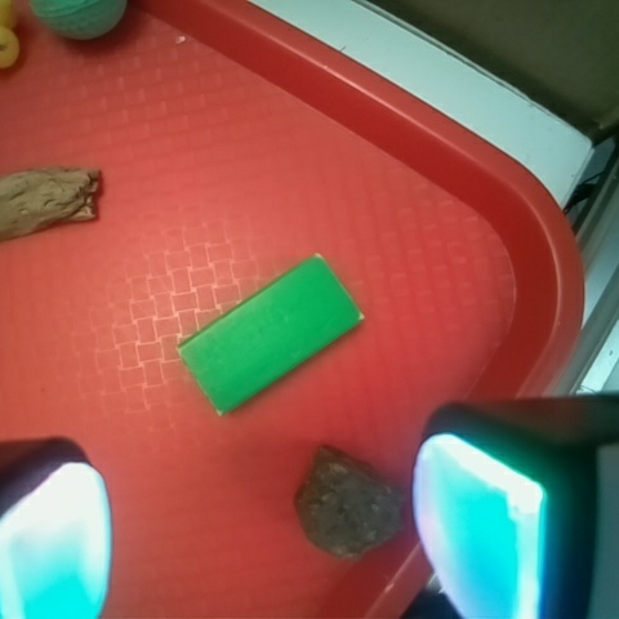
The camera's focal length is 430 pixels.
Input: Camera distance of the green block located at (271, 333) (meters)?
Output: 0.147 m
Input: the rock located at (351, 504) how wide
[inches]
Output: 1.3 in
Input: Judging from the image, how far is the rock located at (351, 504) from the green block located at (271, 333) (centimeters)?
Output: 6.0 cm
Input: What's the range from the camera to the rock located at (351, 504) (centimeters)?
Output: 12.7 cm
